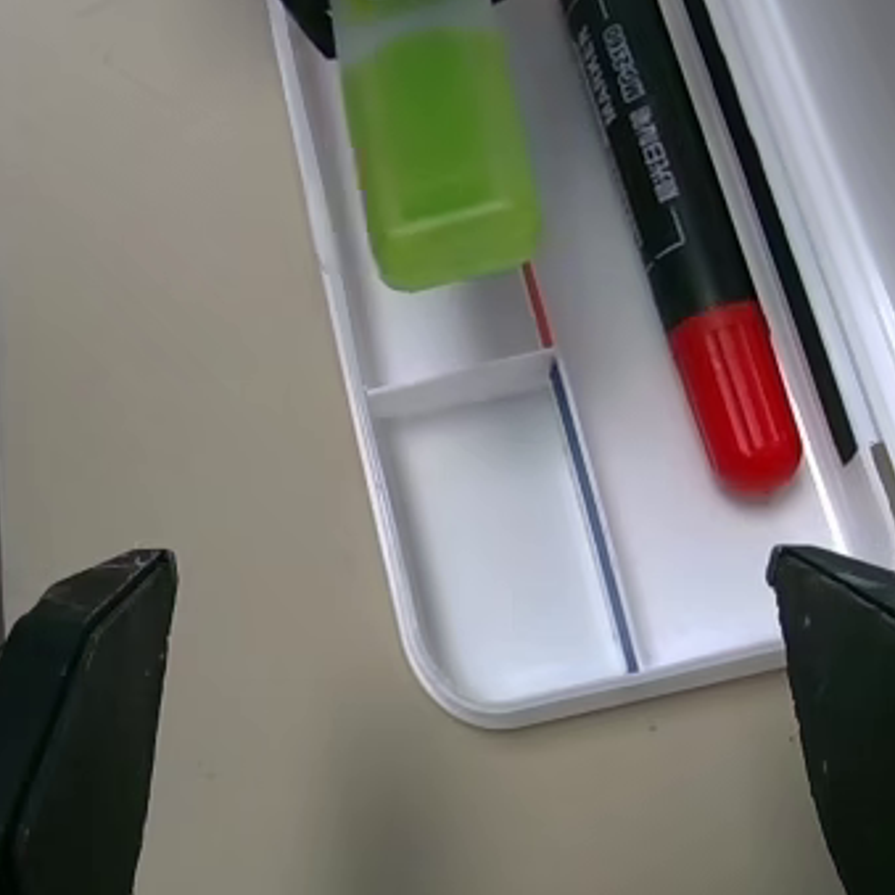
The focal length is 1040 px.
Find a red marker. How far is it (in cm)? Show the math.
Location: (687, 238)
Endpoints: (632, 218), (720, 189)
Size in pixels = sqrt((720 - 632)^2 + (218 - 189)^2) = 93 px
Actual size ≈ 1.6 cm
Distance = focal length * actual size / size in pixels = 1040 * 1.6 / 93 = 17.9 cm
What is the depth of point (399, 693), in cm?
18.5
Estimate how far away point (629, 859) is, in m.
0.174
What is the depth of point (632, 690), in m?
0.173
